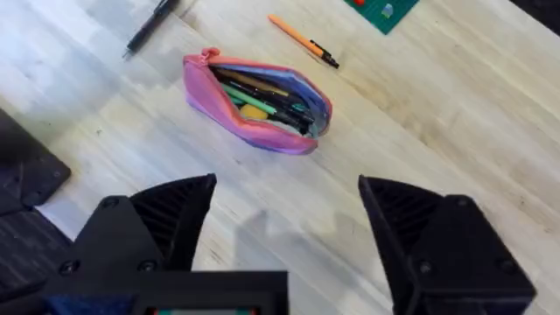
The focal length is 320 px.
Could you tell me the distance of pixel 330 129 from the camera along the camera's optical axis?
0.509 m

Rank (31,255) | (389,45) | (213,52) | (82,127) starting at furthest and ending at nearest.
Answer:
(31,255) > (389,45) > (82,127) > (213,52)

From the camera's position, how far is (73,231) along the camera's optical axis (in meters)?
0.463

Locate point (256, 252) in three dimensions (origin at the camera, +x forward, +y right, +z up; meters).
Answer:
(0.472, -0.040, -0.147)

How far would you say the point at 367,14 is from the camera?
1.790 feet

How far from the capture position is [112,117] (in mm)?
493

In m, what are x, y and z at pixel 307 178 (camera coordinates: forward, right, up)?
(0.494, 0.036, -0.040)

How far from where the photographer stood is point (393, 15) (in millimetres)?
547

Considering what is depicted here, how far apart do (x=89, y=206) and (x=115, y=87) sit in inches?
7.25

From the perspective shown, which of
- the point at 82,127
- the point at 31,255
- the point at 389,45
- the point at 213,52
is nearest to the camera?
the point at 213,52

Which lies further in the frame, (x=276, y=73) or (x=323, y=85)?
(x=323, y=85)

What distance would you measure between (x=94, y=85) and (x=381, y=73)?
0.459m

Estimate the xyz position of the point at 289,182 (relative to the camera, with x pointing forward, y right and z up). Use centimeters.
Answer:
(49.2, 0.8, -4.5)

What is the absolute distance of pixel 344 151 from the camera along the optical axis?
50.5 cm

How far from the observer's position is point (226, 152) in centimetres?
49.4

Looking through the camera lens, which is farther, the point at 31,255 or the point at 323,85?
the point at 31,255

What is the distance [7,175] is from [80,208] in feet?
0.359

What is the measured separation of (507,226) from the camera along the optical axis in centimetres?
49.7

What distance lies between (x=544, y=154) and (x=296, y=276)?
0.447 meters

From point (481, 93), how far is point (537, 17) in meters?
0.192

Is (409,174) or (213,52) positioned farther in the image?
(409,174)

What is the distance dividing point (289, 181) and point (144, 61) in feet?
0.982

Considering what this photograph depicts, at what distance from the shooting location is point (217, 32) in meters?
0.527
